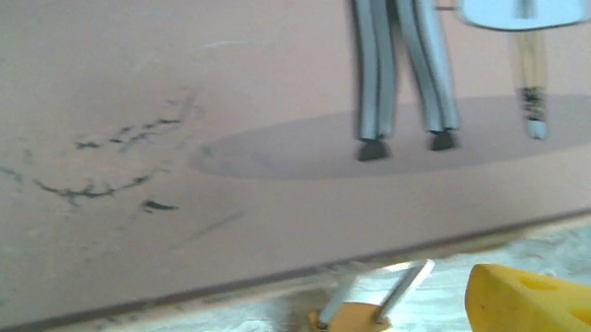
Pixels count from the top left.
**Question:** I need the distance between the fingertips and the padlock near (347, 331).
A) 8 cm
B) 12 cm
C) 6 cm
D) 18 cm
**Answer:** C)

